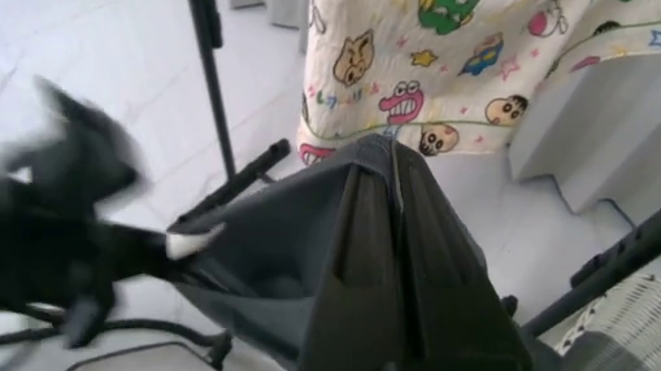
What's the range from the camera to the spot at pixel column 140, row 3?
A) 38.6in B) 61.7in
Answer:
B)
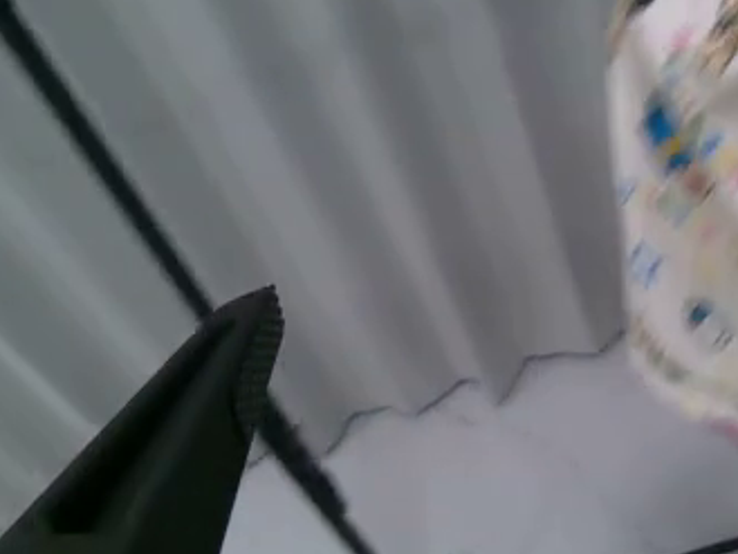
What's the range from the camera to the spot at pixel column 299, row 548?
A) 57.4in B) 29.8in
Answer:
A)
